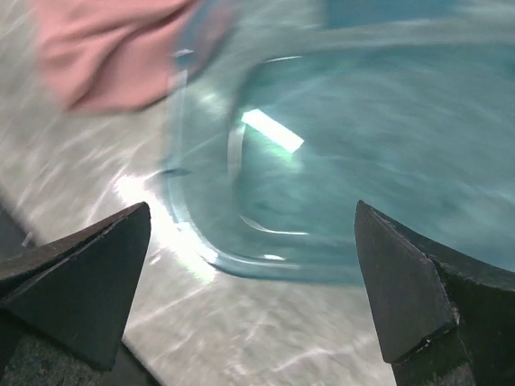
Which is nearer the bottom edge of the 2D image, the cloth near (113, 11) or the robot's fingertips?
the robot's fingertips
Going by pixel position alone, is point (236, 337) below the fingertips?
yes
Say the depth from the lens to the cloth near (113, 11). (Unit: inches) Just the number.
13.5
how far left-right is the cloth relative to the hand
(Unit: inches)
left by 5.6
